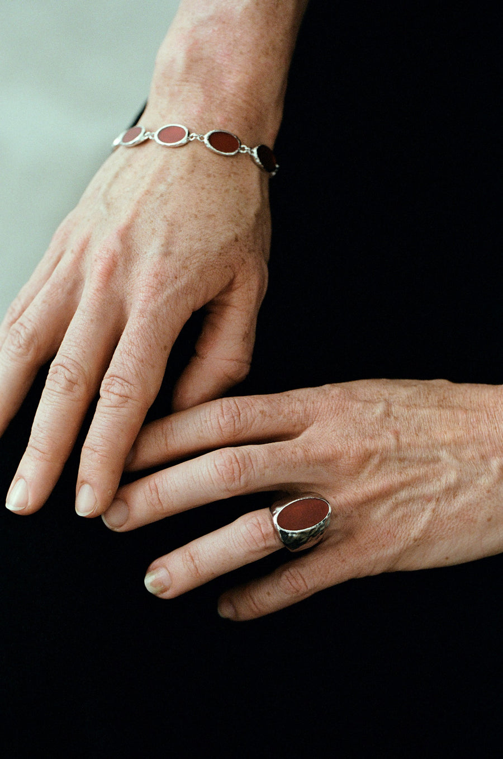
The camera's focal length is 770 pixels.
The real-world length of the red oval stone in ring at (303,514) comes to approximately 1.9 centimetres.
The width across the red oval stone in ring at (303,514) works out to 1.0 centimetres.
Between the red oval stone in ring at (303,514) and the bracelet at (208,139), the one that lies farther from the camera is the bracelet.
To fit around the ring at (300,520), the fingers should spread 2.2 centimetres.
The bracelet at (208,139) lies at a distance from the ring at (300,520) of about 16.3 centimetres.
